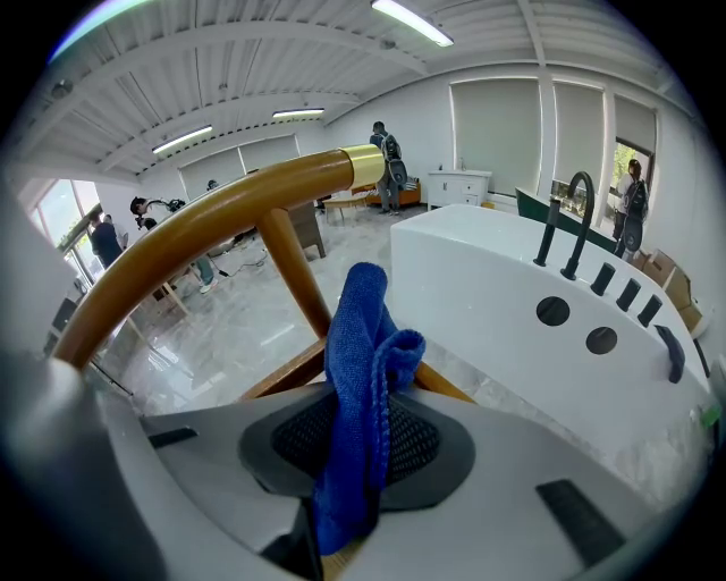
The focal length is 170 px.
Could you estimate how far the soft blue cloth seen at x=361, y=373 is from the camera?
~3.5 inches

Depth of the point at x=397, y=258 minus depth of the big white bathtub seen at x=512, y=305?
~12.4 inches

how far past the point at x=425, y=368 is the point at x=226, y=338, depth-wise
~40.4 inches

